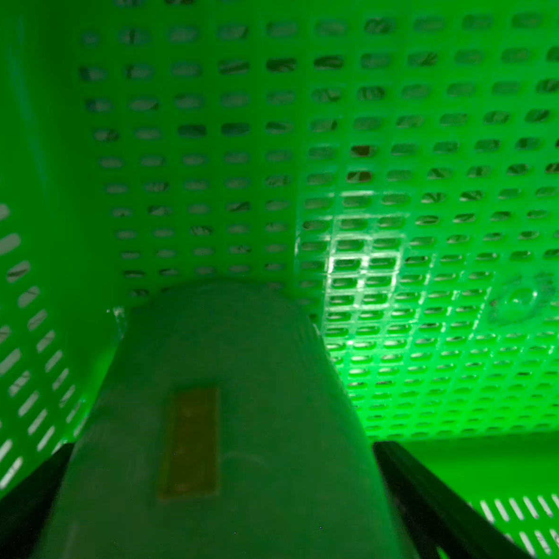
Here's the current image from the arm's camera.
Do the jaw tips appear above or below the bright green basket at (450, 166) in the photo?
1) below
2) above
1
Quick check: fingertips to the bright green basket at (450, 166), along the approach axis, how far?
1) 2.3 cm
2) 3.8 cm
2
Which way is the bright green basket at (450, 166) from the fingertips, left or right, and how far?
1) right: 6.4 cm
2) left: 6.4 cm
1
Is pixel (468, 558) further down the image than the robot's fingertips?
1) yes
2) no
1
